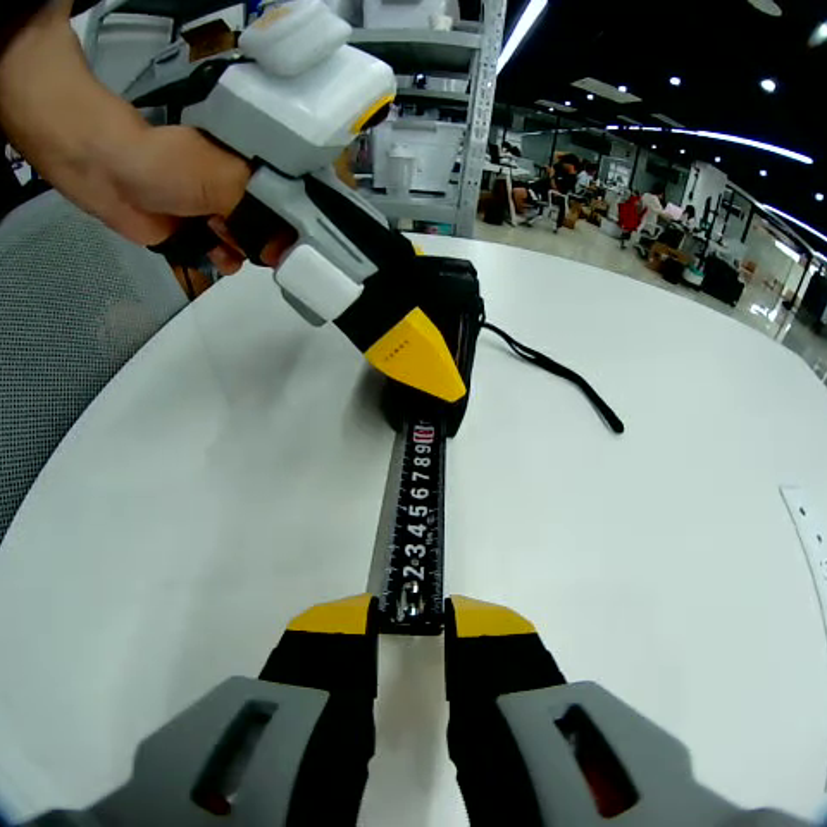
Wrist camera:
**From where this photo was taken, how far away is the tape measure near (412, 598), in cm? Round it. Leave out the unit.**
12

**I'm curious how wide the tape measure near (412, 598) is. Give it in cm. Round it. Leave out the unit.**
2

